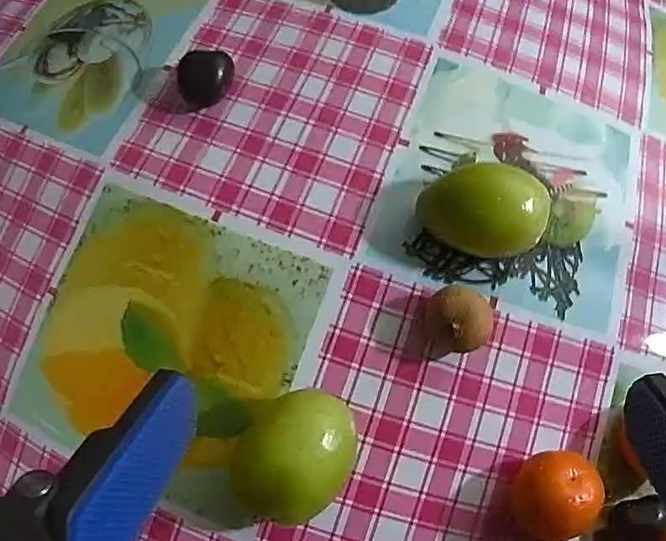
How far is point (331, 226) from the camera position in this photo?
21.8 cm

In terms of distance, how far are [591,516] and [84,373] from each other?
0.205m

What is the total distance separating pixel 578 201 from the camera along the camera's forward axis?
22.3 centimetres

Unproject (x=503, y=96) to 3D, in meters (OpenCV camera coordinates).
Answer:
(0.085, -0.088, 0.239)

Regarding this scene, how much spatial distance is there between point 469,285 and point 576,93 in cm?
12.7

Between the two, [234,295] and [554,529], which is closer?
[554,529]

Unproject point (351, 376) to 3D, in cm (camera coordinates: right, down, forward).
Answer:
(0.7, 4.2, 20.0)

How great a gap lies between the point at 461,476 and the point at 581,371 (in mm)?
69

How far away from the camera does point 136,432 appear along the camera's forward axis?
3.52 inches

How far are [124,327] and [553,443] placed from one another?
0.183 m

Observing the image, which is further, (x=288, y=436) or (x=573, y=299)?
(x=573, y=299)

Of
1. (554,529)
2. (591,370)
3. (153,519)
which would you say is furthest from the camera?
(591,370)

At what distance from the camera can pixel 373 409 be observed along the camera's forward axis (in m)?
0.196

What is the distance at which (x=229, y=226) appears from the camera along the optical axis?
0.216m

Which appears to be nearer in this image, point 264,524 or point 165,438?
point 165,438

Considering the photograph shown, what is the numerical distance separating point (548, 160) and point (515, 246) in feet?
0.218

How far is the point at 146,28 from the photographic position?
249 millimetres

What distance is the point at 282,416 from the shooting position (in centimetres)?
16.3

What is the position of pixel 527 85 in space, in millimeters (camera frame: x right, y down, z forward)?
(100, -96, 241)

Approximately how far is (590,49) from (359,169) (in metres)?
0.158

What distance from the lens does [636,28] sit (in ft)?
0.840

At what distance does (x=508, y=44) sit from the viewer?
9.75 inches

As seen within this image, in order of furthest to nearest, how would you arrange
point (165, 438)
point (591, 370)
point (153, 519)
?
point (591, 370), point (153, 519), point (165, 438)
